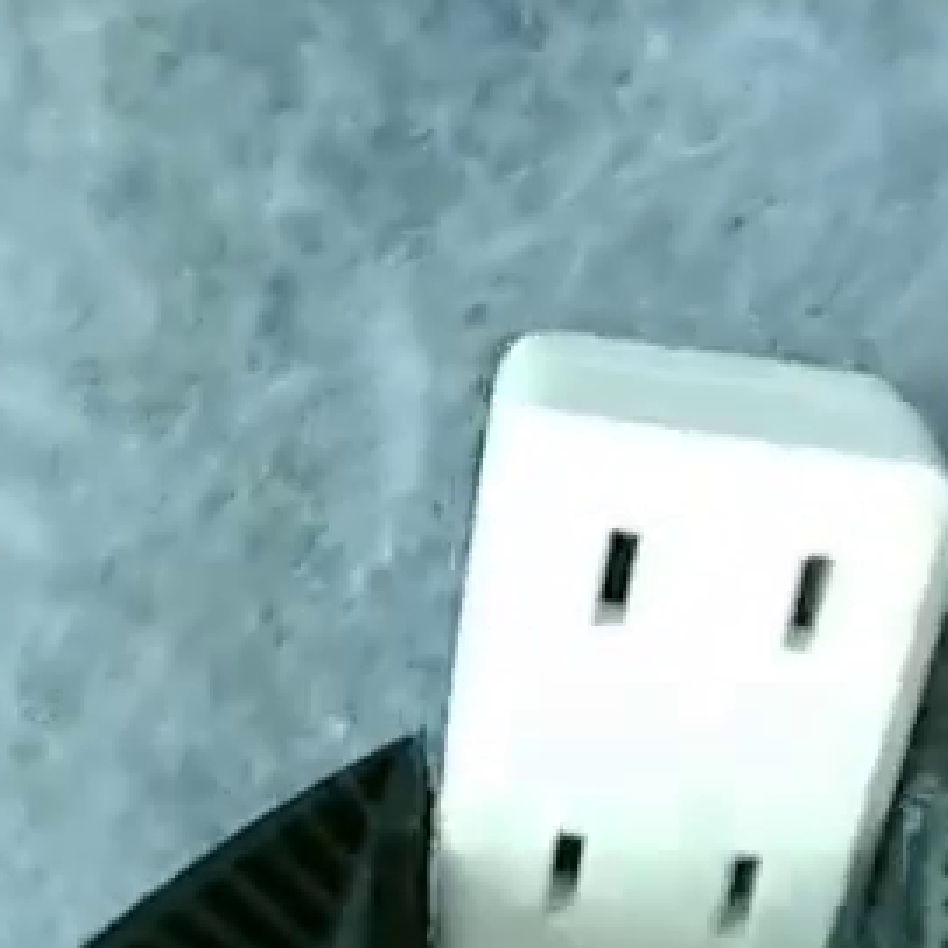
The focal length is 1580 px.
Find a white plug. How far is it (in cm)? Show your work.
Location: (715, 536)
Edges: (452, 696), (899, 757)
Apparent size = √((899 - 452)² + (757 - 696)²) = 451 px
Real size ≈ 3.1 cm
Distance from the camera = focal length × real size / apparent size = 1580 × 3.1 / 451 = 10.9 cm
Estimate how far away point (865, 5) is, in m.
0.102
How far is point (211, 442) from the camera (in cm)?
11.8
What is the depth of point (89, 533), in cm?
12.2
